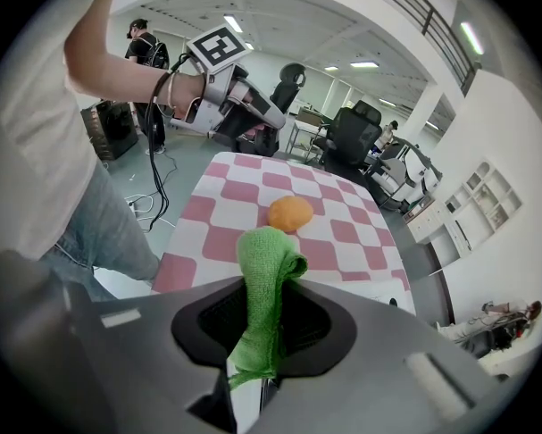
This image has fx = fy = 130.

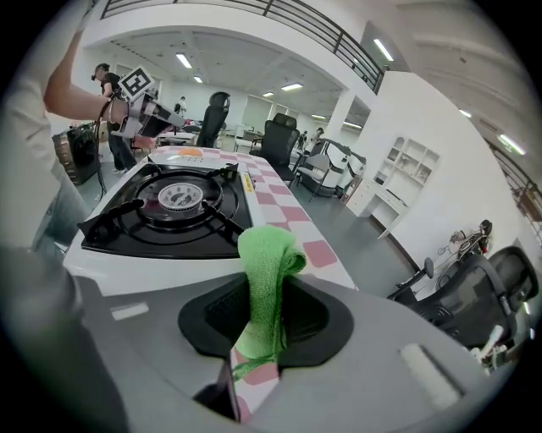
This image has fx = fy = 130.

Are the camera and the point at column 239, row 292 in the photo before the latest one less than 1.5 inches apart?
no
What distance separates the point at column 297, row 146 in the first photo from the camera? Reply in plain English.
The camera is separated from the point at column 297, row 146 in the first photo by 87.0 inches.
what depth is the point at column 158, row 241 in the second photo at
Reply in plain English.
The camera's distance to the point at column 158, row 241 in the second photo comes out to 4.2 inches.
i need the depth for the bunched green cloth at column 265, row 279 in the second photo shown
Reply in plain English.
Looking through the camera, the bunched green cloth at column 265, row 279 in the second photo shown is about 3.1 inches away.
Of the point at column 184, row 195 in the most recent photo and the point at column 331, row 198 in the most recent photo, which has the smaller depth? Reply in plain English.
Comparing how far the point at column 184, row 195 in the most recent photo and the point at column 331, row 198 in the most recent photo are from the camera, the nearer is the point at column 184, row 195 in the most recent photo.
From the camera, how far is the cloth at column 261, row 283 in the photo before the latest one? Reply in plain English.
The camera's distance to the cloth at column 261, row 283 in the photo before the latest one comes out to 3.1 inches.
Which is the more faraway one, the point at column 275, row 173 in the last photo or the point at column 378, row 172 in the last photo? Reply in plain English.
Ranking the point at column 275, row 173 in the last photo and the point at column 378, row 172 in the last photo by depth, the farther comes out as the point at column 378, row 172 in the last photo.
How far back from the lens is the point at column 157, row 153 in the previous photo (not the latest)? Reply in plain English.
From the lens, the point at column 157, row 153 in the previous photo (not the latest) is about 57.3 inches away.
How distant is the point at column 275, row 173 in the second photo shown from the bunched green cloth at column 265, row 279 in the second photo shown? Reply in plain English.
The straight-line distance between the bunched green cloth at column 265, row 279 in the second photo shown and the point at column 275, row 173 in the second photo shown is 21.7 inches.
